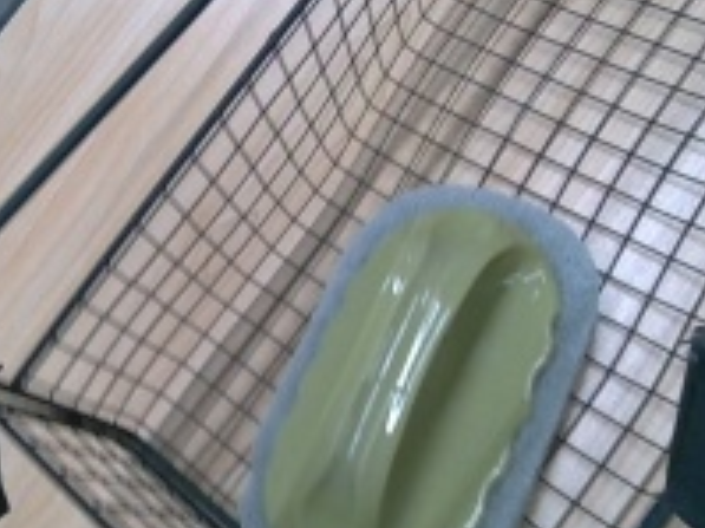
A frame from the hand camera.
what depth is the spot at pixel column 292, row 221 at
Answer in inches. Return JSON.

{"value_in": 11.2}

For this image, determine the depth of the spot at pixel column 83, row 175. Answer in inches. Return JSON.

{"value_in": 12.8}

Kindly provide the distance between the basket at column 632, row 54 and the spot at pixel column 292, row 221. Answer in inches. Return JSON.

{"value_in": 5.0}

Find the distance between the basket at column 632, row 54 and the camera. Answer in inches. Return JSON.

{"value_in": 10.9}

Estimate the camera's range to the spot at pixel column 203, row 490. Answer in inches. Return JSON.

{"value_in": 9.9}

How far back from the lens is the spot at pixel column 292, row 157? Answer in inches. Return JSON.

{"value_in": 11.7}

Give me the range from the camera to the spot at pixel column 154, row 136. Answer in inches. Return JSON.

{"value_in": 12.7}

